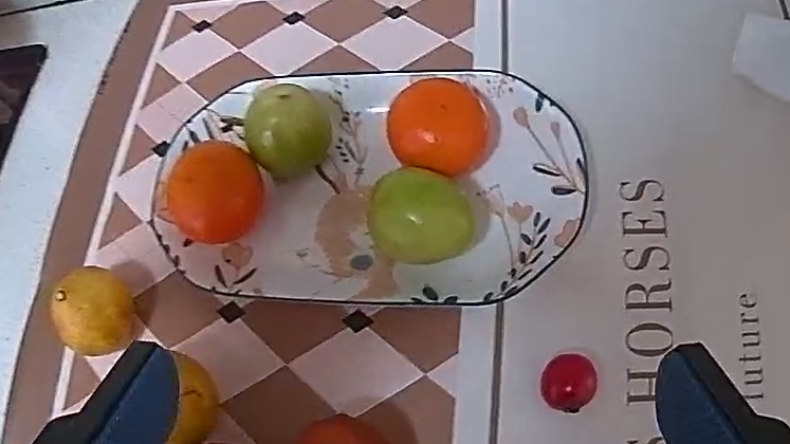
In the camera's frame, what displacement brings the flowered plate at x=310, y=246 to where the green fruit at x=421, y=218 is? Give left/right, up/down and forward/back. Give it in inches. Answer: 2.7 inches right, then 0.9 inches up, then 2.1 inches back
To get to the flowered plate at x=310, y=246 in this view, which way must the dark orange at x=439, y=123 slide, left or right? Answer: left
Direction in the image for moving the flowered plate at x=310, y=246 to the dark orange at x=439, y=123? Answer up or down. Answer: up
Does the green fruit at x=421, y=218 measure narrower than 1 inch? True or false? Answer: false
